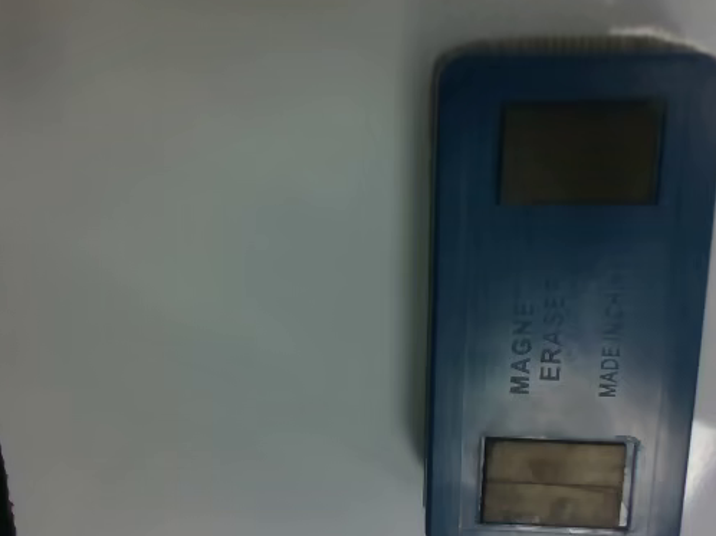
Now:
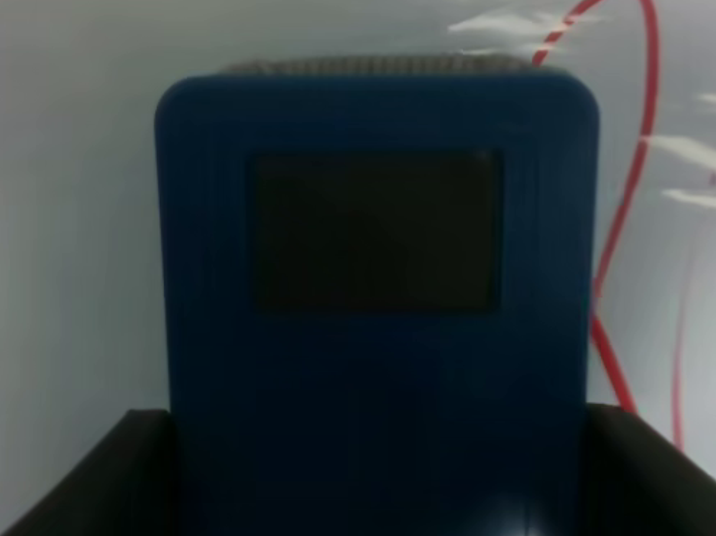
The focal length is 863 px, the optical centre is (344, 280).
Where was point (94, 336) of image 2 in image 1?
out of view
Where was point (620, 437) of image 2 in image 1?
on the gripper
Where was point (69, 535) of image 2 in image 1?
on the gripper
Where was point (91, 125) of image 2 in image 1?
out of view
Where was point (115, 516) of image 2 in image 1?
on the gripper
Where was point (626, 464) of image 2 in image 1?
on the gripper
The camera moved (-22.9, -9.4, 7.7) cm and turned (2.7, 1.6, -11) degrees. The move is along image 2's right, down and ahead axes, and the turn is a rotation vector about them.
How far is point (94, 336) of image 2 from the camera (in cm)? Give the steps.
In image 1: out of view, so can't triangulate
Estimated depth ~ 14.1 cm
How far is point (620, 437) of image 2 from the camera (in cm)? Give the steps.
In image 1: it moves with the camera, so can't triangulate
Estimated depth ~ 10.8 cm
